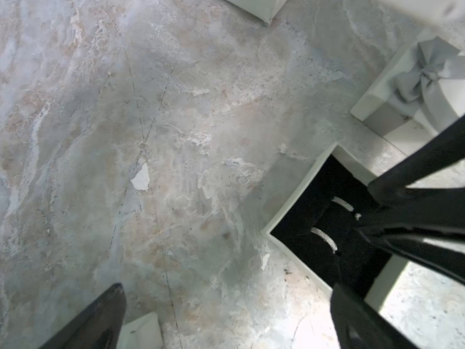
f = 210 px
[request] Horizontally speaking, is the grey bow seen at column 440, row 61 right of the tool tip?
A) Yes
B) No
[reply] A
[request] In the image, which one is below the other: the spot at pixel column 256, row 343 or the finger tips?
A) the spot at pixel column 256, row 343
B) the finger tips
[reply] A
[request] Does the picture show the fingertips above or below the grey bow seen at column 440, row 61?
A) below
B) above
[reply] A
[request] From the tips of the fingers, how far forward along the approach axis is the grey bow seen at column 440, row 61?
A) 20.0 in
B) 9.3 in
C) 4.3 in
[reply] C
